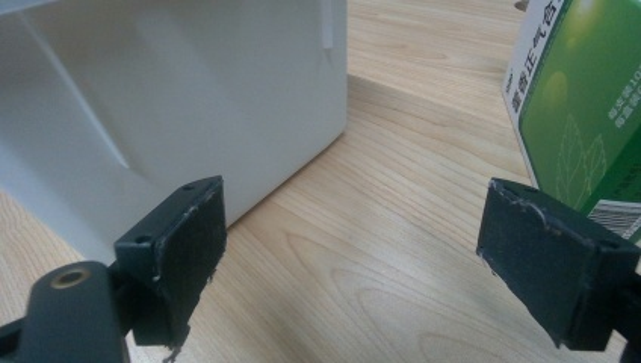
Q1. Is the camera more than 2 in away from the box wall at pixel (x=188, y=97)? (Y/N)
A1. Y

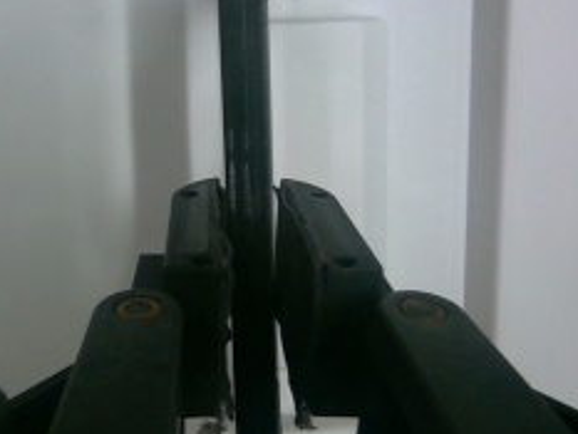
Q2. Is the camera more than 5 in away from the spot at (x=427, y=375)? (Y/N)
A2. N

